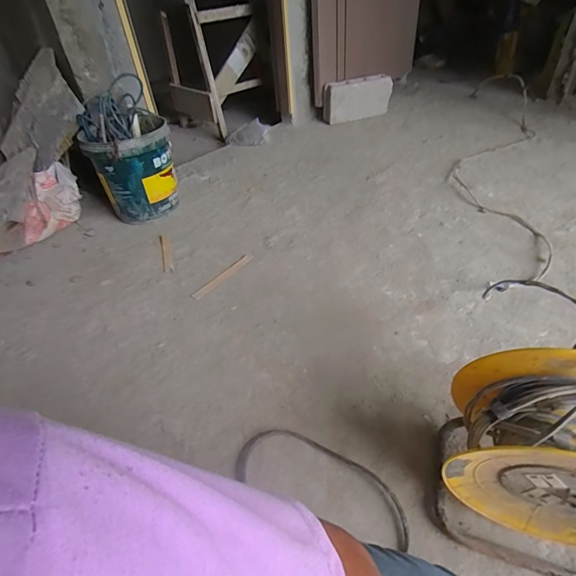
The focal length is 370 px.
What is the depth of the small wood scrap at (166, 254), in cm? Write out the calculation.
Edges: (163, 235), (168, 272)
Actual size ≈ 12.7 cm
Apparent size = √((168 − 163)² + (272 − 235)²) = 37 px
Depth = focal length × actual size ÷ apparent size = 370 × 12.7 ÷ 37 = 127.0 cm
